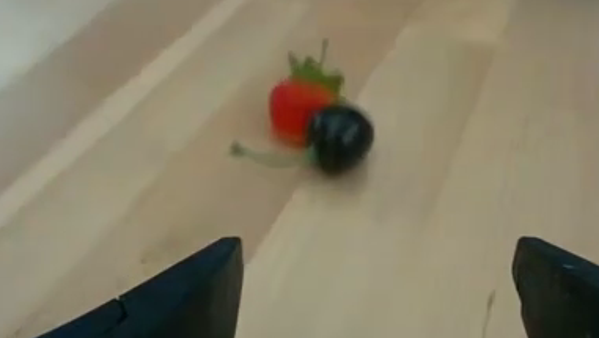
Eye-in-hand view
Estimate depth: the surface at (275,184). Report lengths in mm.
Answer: 189 millimeters.
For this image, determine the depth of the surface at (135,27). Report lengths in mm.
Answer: 255 millimeters.
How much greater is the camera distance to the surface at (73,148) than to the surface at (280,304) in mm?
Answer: 43 millimeters.
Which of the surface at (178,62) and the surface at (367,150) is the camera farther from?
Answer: The surface at (178,62).
